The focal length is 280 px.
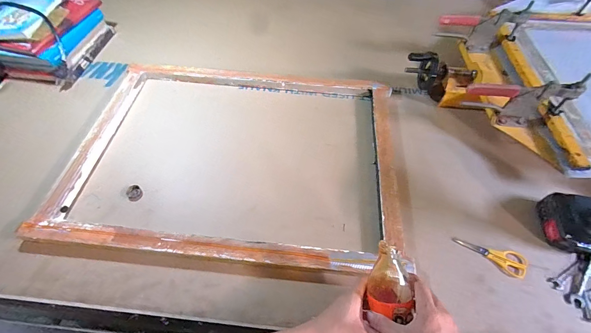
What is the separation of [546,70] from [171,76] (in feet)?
3.336

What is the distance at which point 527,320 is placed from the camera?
0.490 metres

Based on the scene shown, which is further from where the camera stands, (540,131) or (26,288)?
(540,131)

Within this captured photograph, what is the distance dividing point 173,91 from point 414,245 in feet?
2.381

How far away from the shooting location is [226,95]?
80.3cm

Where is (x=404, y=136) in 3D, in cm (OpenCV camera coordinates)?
(27.9, -7.5, 71.1)

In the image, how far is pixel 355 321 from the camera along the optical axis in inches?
15.31

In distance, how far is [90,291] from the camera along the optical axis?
516 millimetres

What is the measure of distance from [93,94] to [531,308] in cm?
110.7

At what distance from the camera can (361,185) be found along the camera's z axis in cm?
63.7

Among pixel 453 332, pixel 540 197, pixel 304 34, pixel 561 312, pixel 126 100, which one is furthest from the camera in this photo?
pixel 304 34

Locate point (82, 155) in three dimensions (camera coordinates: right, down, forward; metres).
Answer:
(-0.487, -0.025, 0.638)

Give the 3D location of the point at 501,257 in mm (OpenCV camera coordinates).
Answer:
(402, 177, 544)

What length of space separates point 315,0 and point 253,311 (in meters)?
1.143

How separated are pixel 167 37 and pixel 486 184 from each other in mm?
1145

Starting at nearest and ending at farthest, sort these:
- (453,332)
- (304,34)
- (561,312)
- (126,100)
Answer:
1. (453,332)
2. (561,312)
3. (126,100)
4. (304,34)

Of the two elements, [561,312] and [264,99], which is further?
[264,99]

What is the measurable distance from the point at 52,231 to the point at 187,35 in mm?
855

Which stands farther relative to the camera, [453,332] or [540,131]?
[540,131]

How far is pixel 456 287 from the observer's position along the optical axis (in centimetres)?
51.3

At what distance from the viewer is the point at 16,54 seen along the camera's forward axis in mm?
741

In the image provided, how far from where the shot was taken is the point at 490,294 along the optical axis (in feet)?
1.684

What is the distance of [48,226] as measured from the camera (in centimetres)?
54.4
